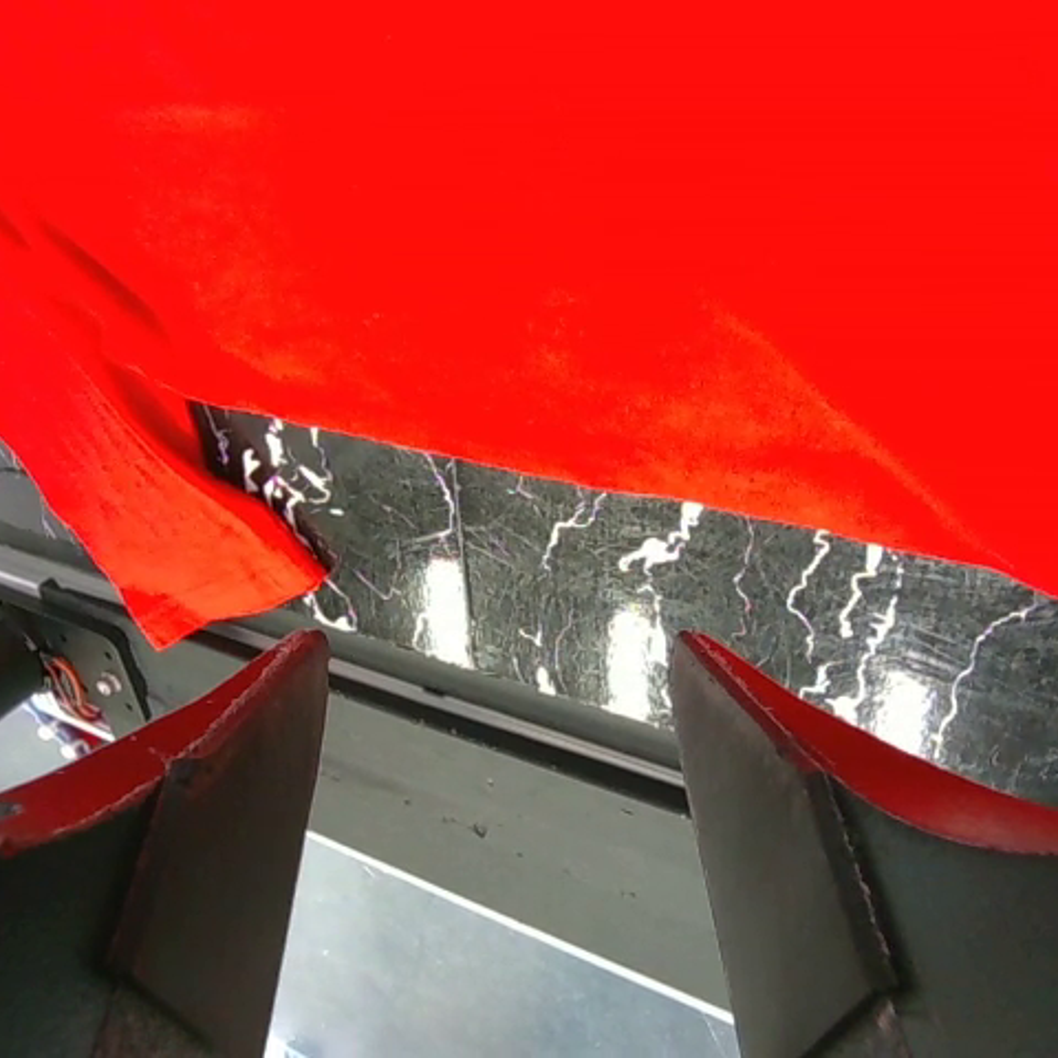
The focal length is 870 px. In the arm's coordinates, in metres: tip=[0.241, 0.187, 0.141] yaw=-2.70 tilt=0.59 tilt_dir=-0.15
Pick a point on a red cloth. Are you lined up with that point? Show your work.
Red cloth: at (838, 265)
Where the gripper would land: (718, 399)
Error right in the picture ≈ 0.026 m
Error up in the picture ≈ 0.041 m
Picture right, in the arm's axes = (cos(yaw), sin(yaw)) = (cos(-2.70), sin(-2.70)) = (-0.904, -0.427)
Picture up, in the arm's axes = (-sin(yaw), cos(yaw)) = (0.427, -0.904)
Move = error right × picture right + error up × picture up = 0.026 × (-0.904, -0.427) + 0.041 × (0.427, -0.904) = (-0.006, -0.048) m
New position = tip + move = (0.241, 0.187) + (-0.006, -0.048) = (0.235, 0.139) m
Distance to move = √((-0.006)² + (-0.048)²) = 0.048 m
Lined up (within 0.02 m)? 0.048 ≥ 0.02, so no
